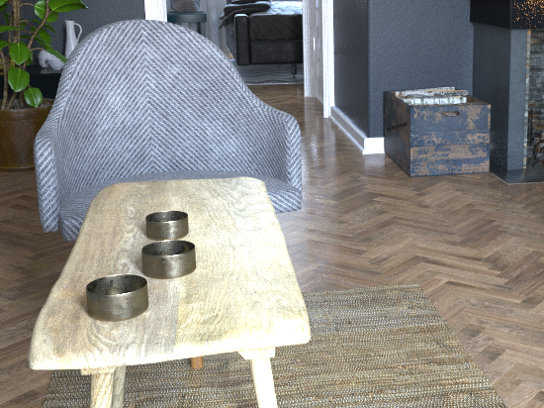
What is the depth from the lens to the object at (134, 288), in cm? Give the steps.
Opposite edges: (187, 214), (96, 319)
Real size across the line of sight ≈ 19.0 cm
Size in pixels = sqrt((187 - 96)^2 + (319 - 214)^2) = 139 px
Focal length ≈ 880 px
Distance from the camera = focal length * real size / size in pixels = 880 * 19.0 / 139 = 120.3 cm
